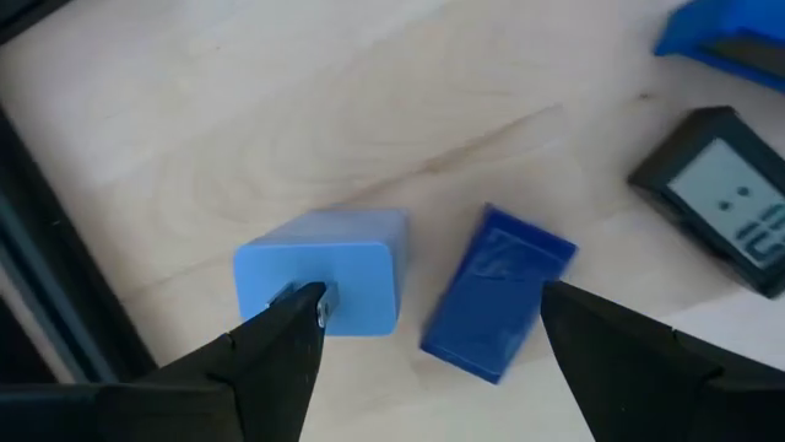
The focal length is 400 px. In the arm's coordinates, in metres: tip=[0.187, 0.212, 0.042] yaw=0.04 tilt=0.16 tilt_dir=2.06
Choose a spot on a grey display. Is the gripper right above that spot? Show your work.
Grey display: at (725, 195)
Where the gripper would land: (430, 248)
Gap right in the picture ~ 0.097 m
Gap up in the picture ~ 0.023 m
Picture right, in the arm's axes = (cos(yaw), sin(yaw)) = (cos(0.04), sin(0.04)) = (0.999, 0.040)
Picture up, in the arm's axes = (-sin(yaw), cos(yaw)) = (-0.040, 0.999)
Move = gap right * picture right + gap up * picture up = 0.097 * (0.999, 0.040) + 0.023 * (-0.040, 0.999) = (0.096, 0.027) m
Target = tip + move = (0.187, 0.212) + (0.096, 0.027) = (0.283, 0.239) m
Length of the move = sqrt(0.096**2 + 0.027**2) = 0.100 m
Lined up (within 0.02 m)? 0.100 >= 0.02, so no
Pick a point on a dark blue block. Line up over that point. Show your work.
Dark blue block: at (498, 292)
Where the gripper would land: (430, 248)
Gap right in the picture ~ 0.025 m
Gap up in the picture ~ -0.013 m
Picture right, in the arm's axes = (cos(yaw), sin(yaw)) = (cos(0.04), sin(0.04)) = (0.999, 0.040)
Picture up, in the arm's axes = (-sin(yaw), cos(yaw)) = (-0.040, 0.999)
Move = gap right * picture right + gap up * picture up = 0.025 * (0.999, 0.040) + (-0.013) * (-0.040, 0.999) = (0.025, -0.012) m
Target = tip + move = (0.187, 0.212) + (0.025, -0.012) = (0.212, 0.200) m
Length of the move = sqrt(0.025**2 + (-0.012)**2) = 0.028 m
Already lined up (within 0.02 m)? 0.028 >= 0.02, so no
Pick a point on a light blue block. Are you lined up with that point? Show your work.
Light blue block: at (326, 273)
Where the gripper would land: (430, 248)
Gap right in the picture ~ -0.028 m
Gap up in the picture ~ 0.006 m, ignoring height (the point only appears below the landing spot because of the viewpoint)
Picture right, in the arm's axes = (cos(yaw), sin(yaw)) = (cos(0.04), sin(0.04)) = (0.999, 0.040)
Picture up, in the arm's axes = (-sin(yaw), cos(yaw)) = (-0.040, 0.999)
Move = gap right * picture right + gap up * picture up = -0.028 * (0.999, 0.040) + 0.006 * (-0.040, 0.999) = (-0.028, 0.005) m
Target = tip + move = (0.187, 0.212) + (-0.028, 0.005) = (0.159, 0.217) m
Length of the move = sqrt((-0.028)**2 + 0.005**2) = 0.028 m
Lined up (within 0.02 m)? 0.028 >= 0.02, so no
